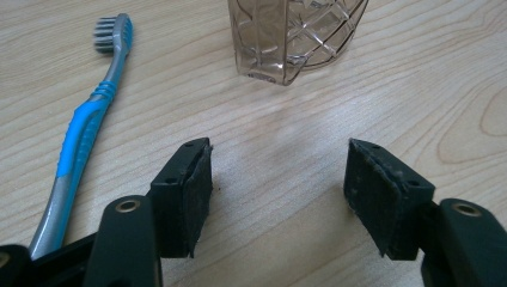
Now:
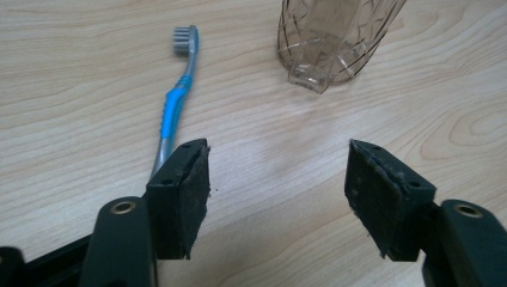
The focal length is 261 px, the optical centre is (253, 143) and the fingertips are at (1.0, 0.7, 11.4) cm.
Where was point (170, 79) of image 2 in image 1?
[93, 88]
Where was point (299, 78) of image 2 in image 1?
[254, 68]
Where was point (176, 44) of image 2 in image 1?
[98, 41]
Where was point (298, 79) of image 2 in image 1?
[253, 70]
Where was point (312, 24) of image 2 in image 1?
out of view
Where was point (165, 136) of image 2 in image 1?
[64, 173]
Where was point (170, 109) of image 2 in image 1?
[74, 132]
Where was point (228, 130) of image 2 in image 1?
[162, 151]
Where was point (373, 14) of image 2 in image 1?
out of view
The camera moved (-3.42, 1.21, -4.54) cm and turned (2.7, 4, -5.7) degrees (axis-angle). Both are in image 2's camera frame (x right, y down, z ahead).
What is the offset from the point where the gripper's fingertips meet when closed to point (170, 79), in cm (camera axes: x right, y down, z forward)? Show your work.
Same point in image 1: (93, 88)
Lens distortion: small
With the camera's turn undone = (93, 88) rotated by (-2.7, -4, 5.7) degrees = (75, 81)
Shift in x = 75 − 170 = -95 px
Pixels from centre = 75 − 253 = -178 px
Depth = (focal length × move right − pixels from centre × move ahead) ÷ shift = (261 × (-3.42) − (-178) × (-4.54)) ÷ (-95) = (-892.62 − 808.12) ÷ (-95) = -1700.74 ÷ (-95) = 17.9 cm
Right of the camera = (x − centre x) × depth ÷ focal length = (170 − 253) × 17.9 ÷ 261 = -5.7 cm
Down from the camera = (y − centre y) × depth ÷ focal length = (79 − 143) × 17.9 ÷ 261 = -4.4 cm
From the fingertips = (right, down, depth) − fingertips = (-5.7, -4.4, 17.9) − (1.0, 0.7, 11.4) = (-6.7, -5.1, 6.5) cm
Between the fingers? no
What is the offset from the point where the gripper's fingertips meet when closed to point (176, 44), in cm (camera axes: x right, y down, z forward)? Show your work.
Same point in image 1: (98, 41)
Lens distortion: small
With the camera's turn undone = (98, 41) rotated by (-2.7, -4, 5.7) degrees = (86, 35)
Shift in x = 86 − 176 = -90 px
Pixels from centre = 86 − 253 = -167 px
Depth = (focal length × move right − pixels from centre × move ahead) ÷ shift = (261 × (-3.42) − (-167) × (-4.54)) ÷ (-90) = (-892.62 − 758.18) ÷ (-90) = -1650.8 ÷ (-90) = 18.3 cm
Right of the camera = (x − centre x) × depth ÷ focal length = (176 − 253) × 18.3 ÷ 261 = -5.4 cm
Down from the camera = (y − centre y) × depth ÷ focal length = (44 − 143) × 18.3 ÷ 261 = -6.9 cm
From the fingertips = (right, down, depth) − fingertips = (-5.4, -6.9, 18.3) − (1.0, 0.7, 11.4) = (-6.4, -7.6, 6.9) cm
Between the fingers? no
